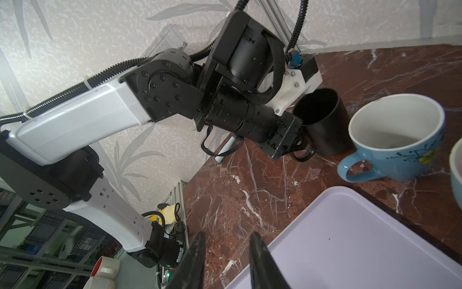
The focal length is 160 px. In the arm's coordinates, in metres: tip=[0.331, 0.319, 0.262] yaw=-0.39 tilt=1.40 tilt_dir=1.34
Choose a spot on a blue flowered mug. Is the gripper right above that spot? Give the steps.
Blue flowered mug: pixel (394, 140)
Going straight down, the gripper lands: below the image
Gap right in the image ≈ 0.164 m
Gap up in the image ≈ 0.161 m
Image right, in the arm's axes = (cos(yaw), sin(yaw)) = (cos(-0.39), sin(-0.39)) = (0.925, -0.380)
Image up, in the arm's axes = (-sin(yaw), cos(yaw)) = (0.380, 0.925)
Move = gap right * image right + gap up * image up = 0.164 * (0.925, -0.380) + 0.161 * (0.380, 0.925) = (0.213, 0.087) m
Goal = tip + move = (0.331, 0.319) + (0.213, 0.087) = (0.544, 0.406) m
Distance to move = sqrt(0.213^2 + 0.087^2) = 0.230 m
Lined up (within 0.02 m)? 0.230 >= 0.02, so no
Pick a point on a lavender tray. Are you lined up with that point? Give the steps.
Lavender tray: pixel (350, 238)
Going straight down, the gripper lands: below the image
Gap right in the image ≈ 0.038 m
Gap up in the image ≈ 0.063 m
Image right, in the arm's axes = (cos(yaw), sin(yaw)) = (cos(-0.39), sin(-0.39)) = (0.925, -0.380)
Image up, in the arm's axes = (-sin(yaw), cos(yaw)) = (0.380, 0.925)
Move = gap right * image right + gap up * image up = 0.038 * (0.925, -0.380) + 0.063 * (0.380, 0.925) = (0.059, 0.044) m
Goal = tip + move = (0.331, 0.319) + (0.059, 0.044) = (0.390, 0.363) m
Distance to move = sqrt(0.059^2 + 0.044^2) = 0.074 m
Lined up (within 0.02 m)? 0.074 >= 0.02, so no
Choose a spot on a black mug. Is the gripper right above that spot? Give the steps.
Black mug: pixel (322, 125)
Going straight down, the gripper lands: below the image
Gap right in the image ≈ 0.091 m
Gap up in the image ≈ 0.187 m
Image right, in the arm's axes = (cos(yaw), sin(yaw)) = (cos(-0.39), sin(-0.39)) = (0.925, -0.380)
Image up, in the arm's axes = (-sin(yaw), cos(yaw)) = (0.380, 0.925)
Move = gap right * image right + gap up * image up = 0.091 * (0.925, -0.380) + 0.187 * (0.380, 0.925) = (0.155, 0.138) m
Goal = tip + move = (0.331, 0.319) + (0.155, 0.138) = (0.486, 0.457) m
Distance to move = sqrt(0.155^2 + 0.138^2) = 0.208 m
Lined up (within 0.02 m)? 0.208 >= 0.02, so no
